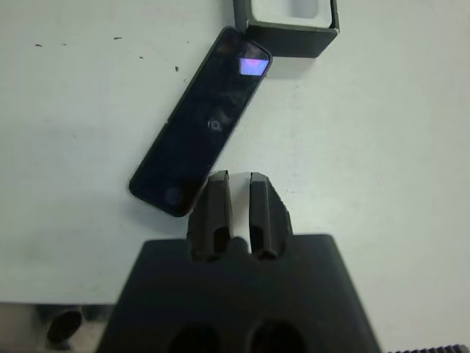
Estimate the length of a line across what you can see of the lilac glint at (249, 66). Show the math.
Physical size ≈ 1.3 cm
Edge pixels: (238, 66), (265, 67)
Size in pixels = sqrt((265 - 238)^2 + (67 - 66)^2) = 27 px
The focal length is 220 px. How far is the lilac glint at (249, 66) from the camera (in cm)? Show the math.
Depth = focal length * physical size / size in pixels = 220 * 1.3 / 27 = 10.6 cm
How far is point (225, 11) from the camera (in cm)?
11.4
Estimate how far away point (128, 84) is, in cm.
10.4
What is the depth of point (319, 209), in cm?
12.5
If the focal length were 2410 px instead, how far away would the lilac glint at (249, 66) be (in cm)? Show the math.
Depth = focal length * physical size / size in pixels = 2410 * 1.3 / 27 = 116.0 cm
